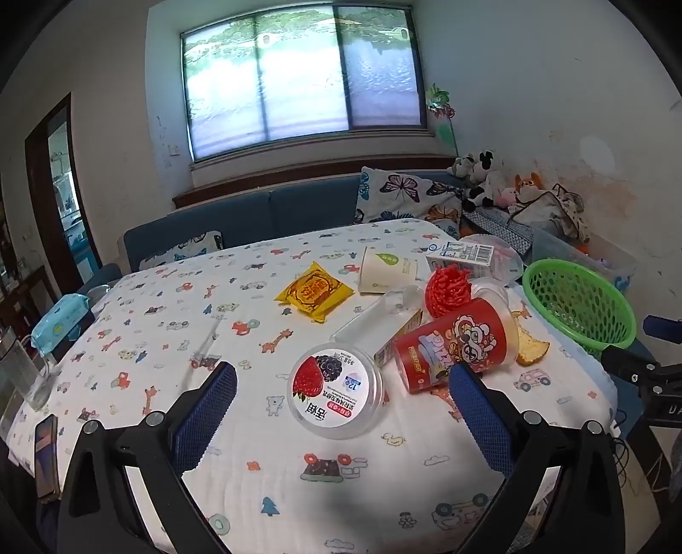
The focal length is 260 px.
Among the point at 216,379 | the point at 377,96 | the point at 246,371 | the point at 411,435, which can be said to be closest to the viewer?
the point at 216,379

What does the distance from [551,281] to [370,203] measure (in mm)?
1008

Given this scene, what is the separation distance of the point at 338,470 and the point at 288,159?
2078 millimetres

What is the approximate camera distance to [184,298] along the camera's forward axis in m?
0.479

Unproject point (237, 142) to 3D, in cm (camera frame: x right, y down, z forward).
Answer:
(-84.7, -121.3, 180.3)

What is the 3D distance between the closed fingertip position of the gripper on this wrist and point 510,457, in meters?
0.093

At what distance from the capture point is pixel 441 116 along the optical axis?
133.4cm

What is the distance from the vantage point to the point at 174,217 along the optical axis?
1.288 metres

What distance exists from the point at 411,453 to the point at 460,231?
1.340 meters

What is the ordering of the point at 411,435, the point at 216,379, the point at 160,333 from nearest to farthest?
the point at 216,379, the point at 411,435, the point at 160,333

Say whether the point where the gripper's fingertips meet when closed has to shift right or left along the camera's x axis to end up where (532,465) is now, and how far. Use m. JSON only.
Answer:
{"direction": "right", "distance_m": 0.050}

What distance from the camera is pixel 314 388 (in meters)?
0.228

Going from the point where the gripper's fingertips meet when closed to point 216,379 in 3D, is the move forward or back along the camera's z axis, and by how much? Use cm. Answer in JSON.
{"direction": "back", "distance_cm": 3.9}

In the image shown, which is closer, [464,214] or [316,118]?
[464,214]

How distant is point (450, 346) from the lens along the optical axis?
0.220 meters

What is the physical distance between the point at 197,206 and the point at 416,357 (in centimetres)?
154.5

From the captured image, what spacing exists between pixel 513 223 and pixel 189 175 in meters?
2.257

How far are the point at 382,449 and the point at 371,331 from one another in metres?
0.140

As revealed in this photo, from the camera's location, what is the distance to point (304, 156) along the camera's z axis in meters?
1.857

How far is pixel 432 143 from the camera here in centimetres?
190.7

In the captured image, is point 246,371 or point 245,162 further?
point 245,162

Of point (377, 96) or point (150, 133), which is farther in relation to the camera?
point (377, 96)

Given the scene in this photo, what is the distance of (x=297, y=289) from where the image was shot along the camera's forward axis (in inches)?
14.74

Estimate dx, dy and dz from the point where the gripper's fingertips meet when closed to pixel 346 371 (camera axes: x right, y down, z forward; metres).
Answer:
(0.006, 0.038, 0.097)

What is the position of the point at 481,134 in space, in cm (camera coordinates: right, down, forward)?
(88.5, -97.5, 125.3)

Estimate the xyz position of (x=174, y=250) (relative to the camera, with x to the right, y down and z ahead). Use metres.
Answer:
(-0.940, -0.222, 1.261)

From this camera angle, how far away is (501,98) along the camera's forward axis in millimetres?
963
